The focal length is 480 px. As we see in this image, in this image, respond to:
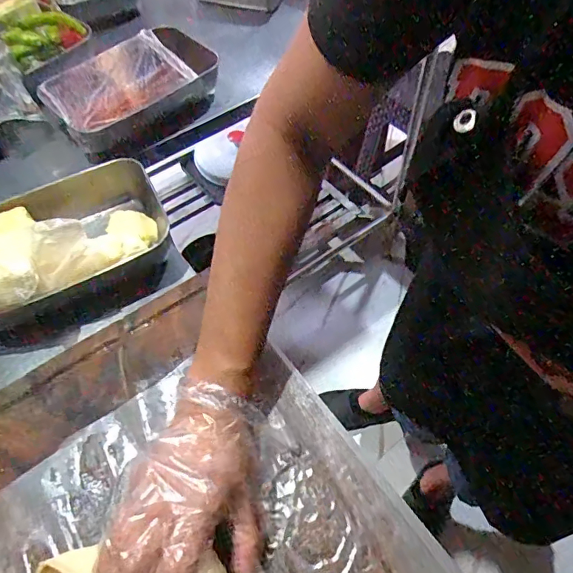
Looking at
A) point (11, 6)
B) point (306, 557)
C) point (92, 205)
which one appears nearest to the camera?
point (306, 557)

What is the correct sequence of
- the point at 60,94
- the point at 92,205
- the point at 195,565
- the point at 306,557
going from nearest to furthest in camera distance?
the point at 195,565 < the point at 306,557 < the point at 92,205 < the point at 60,94

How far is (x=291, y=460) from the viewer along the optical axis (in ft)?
1.208

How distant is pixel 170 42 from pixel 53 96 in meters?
0.185

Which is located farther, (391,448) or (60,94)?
(391,448)

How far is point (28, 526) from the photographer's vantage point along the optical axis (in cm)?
35.4

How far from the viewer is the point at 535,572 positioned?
101.0cm

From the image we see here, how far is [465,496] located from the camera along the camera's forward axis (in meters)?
0.952

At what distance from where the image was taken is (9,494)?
1.218 feet

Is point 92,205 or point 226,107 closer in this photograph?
point 92,205

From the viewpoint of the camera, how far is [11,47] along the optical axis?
0.694 metres

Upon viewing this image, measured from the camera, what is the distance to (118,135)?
0.622 m

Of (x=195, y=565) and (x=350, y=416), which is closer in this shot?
(x=195, y=565)

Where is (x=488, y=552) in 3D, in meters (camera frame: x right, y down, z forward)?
(0.446, 0.586, 1.061)

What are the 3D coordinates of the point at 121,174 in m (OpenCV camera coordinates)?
(-0.199, -0.135, 0.573)

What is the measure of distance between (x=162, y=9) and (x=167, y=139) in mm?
406

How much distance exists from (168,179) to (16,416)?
3.593 feet

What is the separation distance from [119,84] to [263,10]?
0.986ft

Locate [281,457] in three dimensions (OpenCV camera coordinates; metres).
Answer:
(-0.004, 0.132, 0.369)

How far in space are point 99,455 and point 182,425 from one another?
8.5cm

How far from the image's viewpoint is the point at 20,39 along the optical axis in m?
0.715

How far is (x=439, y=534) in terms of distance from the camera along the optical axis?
43.80 inches

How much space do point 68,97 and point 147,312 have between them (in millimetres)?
371
